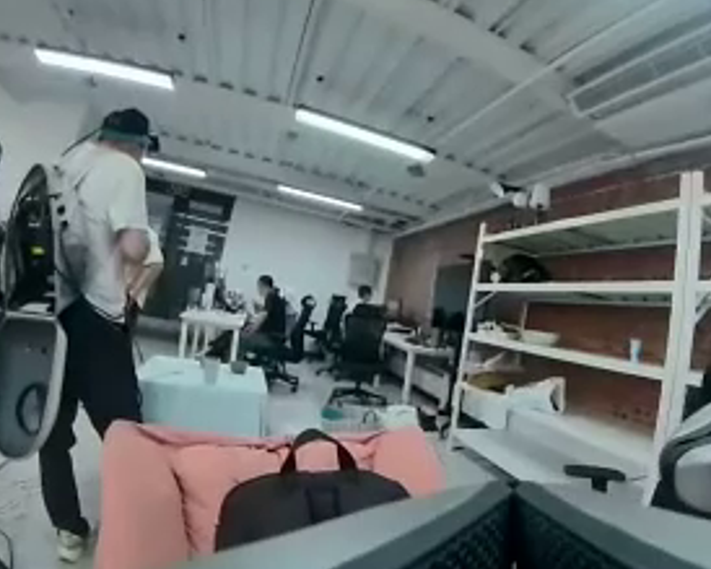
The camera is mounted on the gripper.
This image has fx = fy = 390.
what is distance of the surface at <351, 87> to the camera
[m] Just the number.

3.25

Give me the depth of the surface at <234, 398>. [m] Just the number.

1.86

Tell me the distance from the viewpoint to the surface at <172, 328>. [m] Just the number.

6.45

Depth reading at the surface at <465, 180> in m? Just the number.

4.70

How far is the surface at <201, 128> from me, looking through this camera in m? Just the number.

4.90

